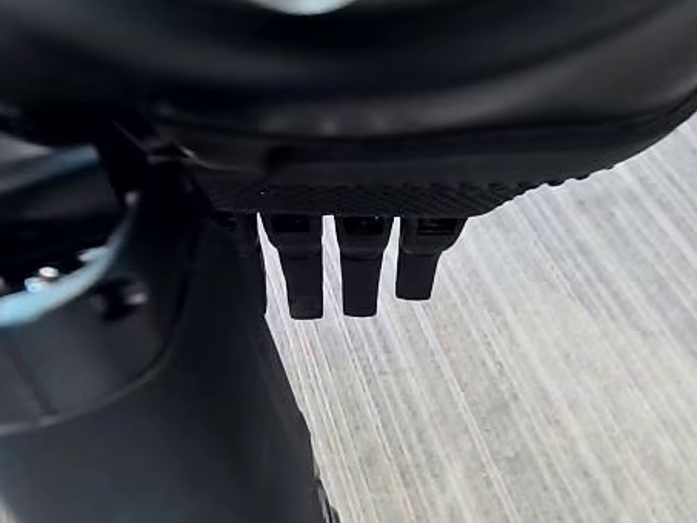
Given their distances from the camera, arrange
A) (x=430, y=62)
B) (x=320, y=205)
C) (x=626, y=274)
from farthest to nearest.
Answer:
(x=626, y=274) > (x=320, y=205) > (x=430, y=62)

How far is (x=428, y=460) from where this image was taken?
1.871 feet

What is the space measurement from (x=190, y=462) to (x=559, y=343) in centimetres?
58.5

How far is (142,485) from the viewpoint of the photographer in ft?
0.20

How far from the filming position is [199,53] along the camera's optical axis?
51mm

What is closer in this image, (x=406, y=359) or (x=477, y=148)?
(x=477, y=148)

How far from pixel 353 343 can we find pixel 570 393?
28.9 centimetres

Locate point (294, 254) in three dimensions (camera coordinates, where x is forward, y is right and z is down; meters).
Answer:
(0.144, -0.017, -0.002)

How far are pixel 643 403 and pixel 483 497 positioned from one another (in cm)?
20.9

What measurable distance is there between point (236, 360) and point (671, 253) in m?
0.65

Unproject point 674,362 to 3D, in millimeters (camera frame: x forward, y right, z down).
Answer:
(521, 371, 115)

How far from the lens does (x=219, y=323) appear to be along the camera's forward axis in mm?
65

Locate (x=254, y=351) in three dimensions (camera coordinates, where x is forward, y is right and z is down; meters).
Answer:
(0.073, -0.015, 0.014)

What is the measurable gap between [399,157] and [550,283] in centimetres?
60.2

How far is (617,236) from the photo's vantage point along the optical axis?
59.9cm

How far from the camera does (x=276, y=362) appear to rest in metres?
0.08

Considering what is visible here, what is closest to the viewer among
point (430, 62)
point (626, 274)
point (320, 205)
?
point (430, 62)

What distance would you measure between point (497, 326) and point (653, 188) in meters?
0.27

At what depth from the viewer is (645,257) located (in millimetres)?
577

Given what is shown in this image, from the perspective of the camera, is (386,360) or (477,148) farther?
(386,360)

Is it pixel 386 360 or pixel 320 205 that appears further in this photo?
pixel 386 360

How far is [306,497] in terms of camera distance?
8.8 cm

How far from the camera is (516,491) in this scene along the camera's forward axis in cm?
52.1
